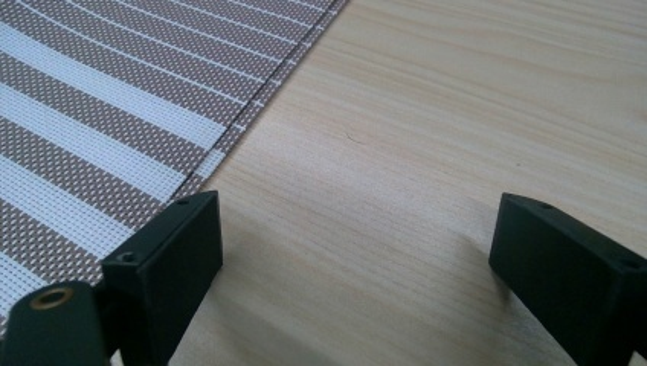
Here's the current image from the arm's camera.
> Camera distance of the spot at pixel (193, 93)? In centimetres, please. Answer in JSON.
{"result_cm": 13.3}
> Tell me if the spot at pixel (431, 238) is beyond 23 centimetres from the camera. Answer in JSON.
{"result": false}
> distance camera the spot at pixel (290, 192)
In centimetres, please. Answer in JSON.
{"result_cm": 11.5}
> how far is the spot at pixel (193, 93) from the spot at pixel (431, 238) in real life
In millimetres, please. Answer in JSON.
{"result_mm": 105}
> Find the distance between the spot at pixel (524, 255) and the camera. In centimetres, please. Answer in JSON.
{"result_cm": 7.7}
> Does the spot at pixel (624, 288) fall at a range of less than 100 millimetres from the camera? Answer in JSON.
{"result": true}
